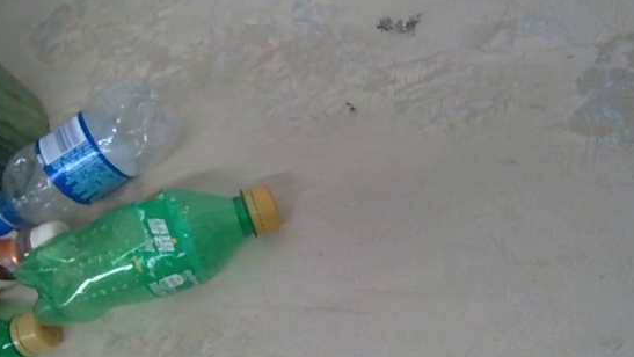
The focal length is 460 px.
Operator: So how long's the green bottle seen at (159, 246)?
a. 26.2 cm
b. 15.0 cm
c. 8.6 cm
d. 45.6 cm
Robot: b
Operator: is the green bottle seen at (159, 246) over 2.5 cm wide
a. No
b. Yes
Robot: b
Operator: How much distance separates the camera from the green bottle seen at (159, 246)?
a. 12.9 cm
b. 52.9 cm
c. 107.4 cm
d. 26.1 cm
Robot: d
